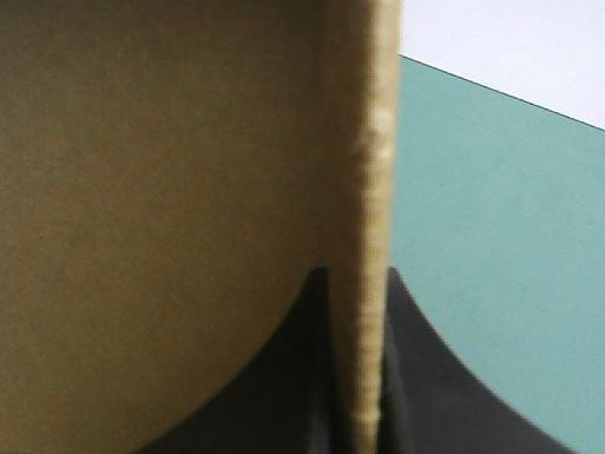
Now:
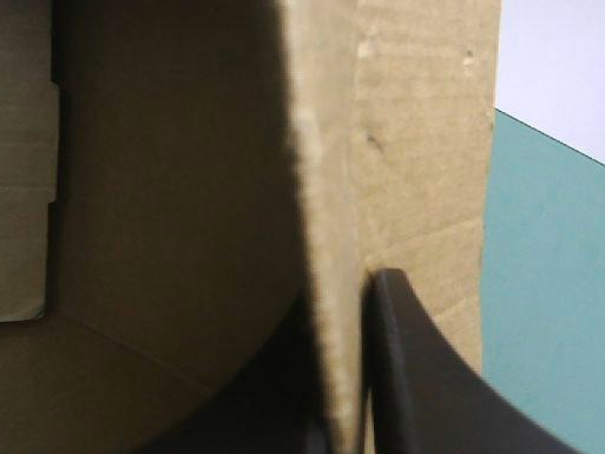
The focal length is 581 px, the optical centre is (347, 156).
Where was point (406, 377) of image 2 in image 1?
on the gripper
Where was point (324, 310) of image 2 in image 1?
on the gripper
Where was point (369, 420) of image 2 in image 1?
on the gripper
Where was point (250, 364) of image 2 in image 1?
on the gripper
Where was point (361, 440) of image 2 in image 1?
on the gripper
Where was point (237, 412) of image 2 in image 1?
on the gripper
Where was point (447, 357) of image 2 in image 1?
on the gripper
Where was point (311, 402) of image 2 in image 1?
on the gripper
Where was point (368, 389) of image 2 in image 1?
on the gripper
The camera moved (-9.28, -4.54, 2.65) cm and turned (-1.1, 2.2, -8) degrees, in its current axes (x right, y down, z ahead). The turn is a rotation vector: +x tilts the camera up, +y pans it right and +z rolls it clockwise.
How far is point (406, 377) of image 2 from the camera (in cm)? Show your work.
Same point in image 1: it moves with the camera, so can't triangulate
Estimated depth ≈ 7.9 cm
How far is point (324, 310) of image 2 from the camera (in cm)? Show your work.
Same point in image 1: it moves with the camera, so can't triangulate
Estimated depth ≈ 7.1 cm
